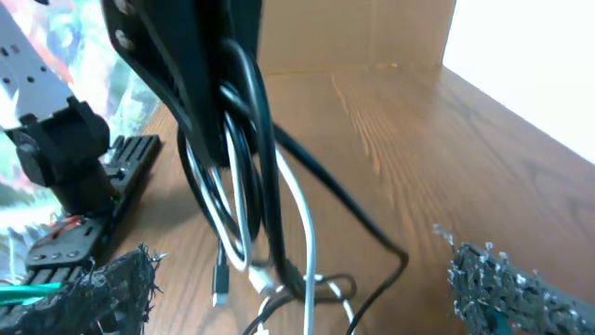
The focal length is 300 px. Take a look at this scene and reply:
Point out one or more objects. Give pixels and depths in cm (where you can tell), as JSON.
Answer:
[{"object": "cardboard box", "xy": [353, 33], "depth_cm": 84.7}, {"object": "hanging cords", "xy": [244, 177]}, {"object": "white cord", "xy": [308, 230]}]

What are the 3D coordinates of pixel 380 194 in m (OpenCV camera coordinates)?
(0.126, 0.043, 0.443)

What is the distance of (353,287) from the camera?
0.327 meters

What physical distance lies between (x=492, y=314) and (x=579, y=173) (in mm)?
557

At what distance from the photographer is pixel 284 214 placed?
420 mm

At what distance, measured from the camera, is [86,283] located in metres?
0.075

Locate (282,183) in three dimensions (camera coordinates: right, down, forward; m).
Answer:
(-0.020, 0.028, 0.473)

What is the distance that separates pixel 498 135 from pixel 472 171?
147mm

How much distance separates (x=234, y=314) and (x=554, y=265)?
0.356 metres

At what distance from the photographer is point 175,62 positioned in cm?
9.3

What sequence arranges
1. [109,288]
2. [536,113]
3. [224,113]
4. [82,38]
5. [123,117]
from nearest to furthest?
[109,288] < [224,113] < [536,113] < [82,38] < [123,117]

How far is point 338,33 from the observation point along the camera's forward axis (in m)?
0.845

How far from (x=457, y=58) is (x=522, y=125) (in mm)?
323

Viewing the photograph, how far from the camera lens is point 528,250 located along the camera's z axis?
0.353m

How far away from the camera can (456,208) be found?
0.413 metres

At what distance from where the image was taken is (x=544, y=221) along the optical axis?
388 mm

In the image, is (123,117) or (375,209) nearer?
(375,209)

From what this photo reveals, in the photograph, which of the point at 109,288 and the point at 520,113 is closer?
the point at 109,288
